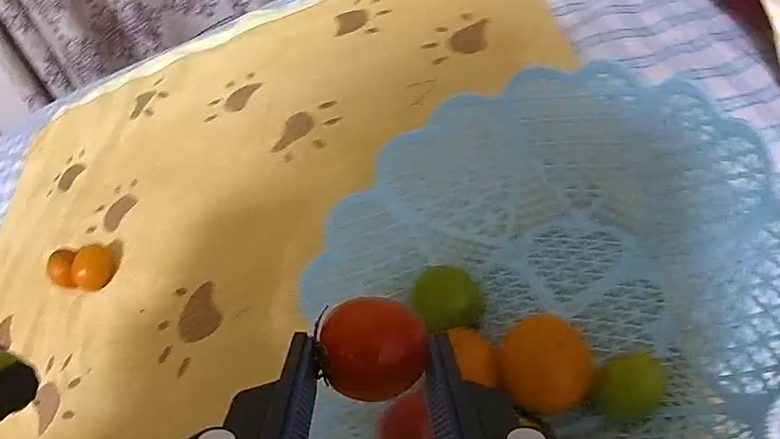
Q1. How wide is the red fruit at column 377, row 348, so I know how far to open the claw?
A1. That'd be about 2.6 centimeters.

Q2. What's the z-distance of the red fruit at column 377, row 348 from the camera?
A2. 11.2 centimeters or so.

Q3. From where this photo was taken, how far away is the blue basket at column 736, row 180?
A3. Estimated at 15.6 centimeters.

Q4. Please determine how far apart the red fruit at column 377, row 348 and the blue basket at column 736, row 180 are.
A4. Approximately 15.6 centimeters.

